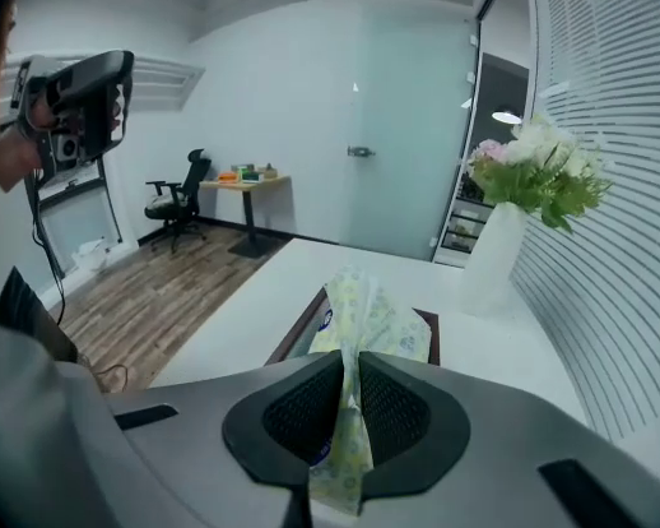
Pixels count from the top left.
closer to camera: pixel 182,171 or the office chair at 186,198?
Looks like the office chair at 186,198.

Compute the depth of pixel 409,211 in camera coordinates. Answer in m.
Somewhere near 1.559 m.

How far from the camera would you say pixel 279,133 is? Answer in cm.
157.0 cm.

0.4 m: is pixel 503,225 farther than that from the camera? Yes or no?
no

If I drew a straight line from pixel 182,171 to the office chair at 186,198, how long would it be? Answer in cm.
Looks like 70.8 cm.

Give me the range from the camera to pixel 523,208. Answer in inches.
Looks like 7.3 in.

